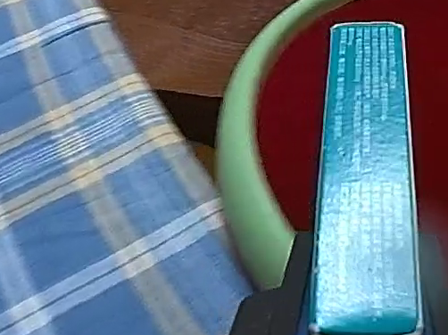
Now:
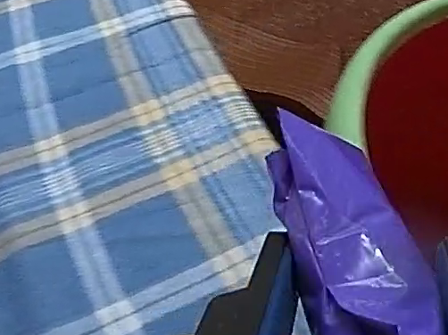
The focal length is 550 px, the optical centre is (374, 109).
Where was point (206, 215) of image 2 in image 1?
[110, 211]
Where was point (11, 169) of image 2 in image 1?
out of view
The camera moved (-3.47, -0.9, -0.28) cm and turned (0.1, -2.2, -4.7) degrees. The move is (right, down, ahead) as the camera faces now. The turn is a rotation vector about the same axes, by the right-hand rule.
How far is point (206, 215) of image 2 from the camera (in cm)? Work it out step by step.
Same point in image 1: (110, 211)
Lens distortion: too large to triangulate
Depth by eye ≈ 20.6 cm
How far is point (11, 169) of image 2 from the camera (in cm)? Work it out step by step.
Same point in image 1: out of view, so can't triangulate
Depth by eye ≈ 19.4 cm
